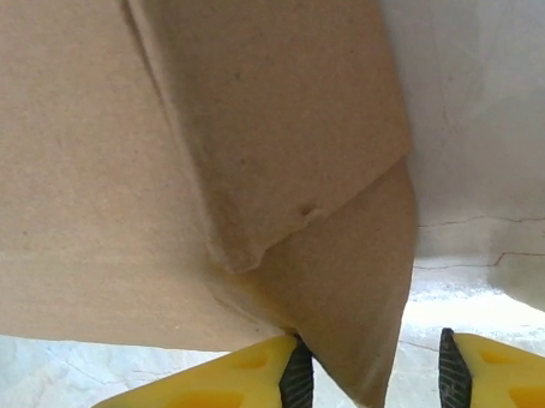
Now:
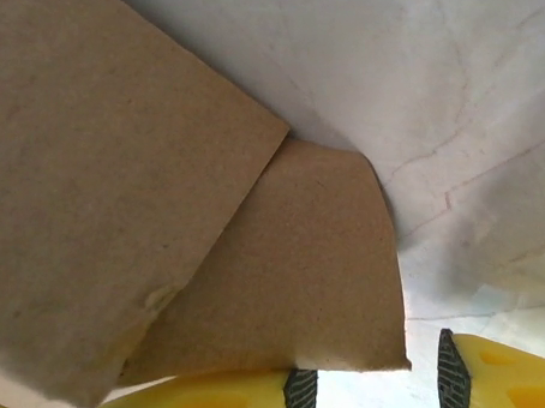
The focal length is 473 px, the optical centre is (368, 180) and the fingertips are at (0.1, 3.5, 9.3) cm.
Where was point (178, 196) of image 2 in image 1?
[348, 145]
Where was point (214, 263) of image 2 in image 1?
[330, 220]
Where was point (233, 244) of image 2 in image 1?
[345, 220]
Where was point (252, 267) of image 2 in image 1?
[346, 247]
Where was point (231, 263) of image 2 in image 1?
[337, 233]
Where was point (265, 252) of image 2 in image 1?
[355, 243]
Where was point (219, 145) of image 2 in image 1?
[378, 126]
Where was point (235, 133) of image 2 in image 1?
[388, 125]
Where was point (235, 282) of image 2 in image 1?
[334, 250]
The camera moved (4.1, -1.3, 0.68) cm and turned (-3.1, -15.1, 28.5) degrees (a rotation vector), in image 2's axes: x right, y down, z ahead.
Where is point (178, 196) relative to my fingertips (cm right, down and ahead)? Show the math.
Match in image 1: (348, 145)
Lens distortion: small
With the camera's turn undone = (348, 145) rotated by (3.1, 15.1, -28.5) degrees = (448, 102)
Parallax in x = 448 - 178 = 270 px
Pixels from centre = 448 - 368 = 80 px
Depth = (focal length × move right - pixels from centre × move ahead) / parallax = (473 × 4.1 - 80 × 0.68) / 270 = (1939.3 - 54.4) / 270 = 1884.9 / 270 = 7.0 cm
Right of the camera = (x - centre x) × depth / focal length = (178 - 368) × 7.0 / 473 = -2.8 cm
Down from the camera = (y - centre y) × depth / focal length = (196 - 180) × 7.0 / 473 = 0.2 cm
Offset = (right, down, depth) - fingertips = (-2.8, 0.2, 7.0) - (0.1, 3.5, 9.3) = (-2.9, -3.3, -2.3) cm
Between the fingers? no
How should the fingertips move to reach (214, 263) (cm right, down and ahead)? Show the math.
Match in image 1: (330, 220)
Lens distortion: small
With the camera's turn undone = (330, 220) rotated by (3.1, 15.1, -28.5) degrees = (468, 178)
Parallax in x = 468 - 214 = 254 px
Pixels from centre = 468 - 368 = 100 px
Depth = (focal length × move right - pixels from centre × move ahead) / parallax = (473 × 4.1 - 100 × 0.68) / 254 = (1939.3 - 68) / 254 = 1871.3 / 254 = 7.4 cm
Right of the camera = (x - centre x) × depth / focal length = (214 - 368) × 7.4 / 473 = -2.4 cm
Down from the camera = (y - centre y) × depth / focal length = (263 - 180) × 7.4 / 473 = 1.3 cm
Offset = (right, down, depth) - fingertips = (-2.4, 1.3, 7.4) - (0.1, 3.5, 9.3) = (-2.5, -2.2, -1.9) cm
Between the fingers? no
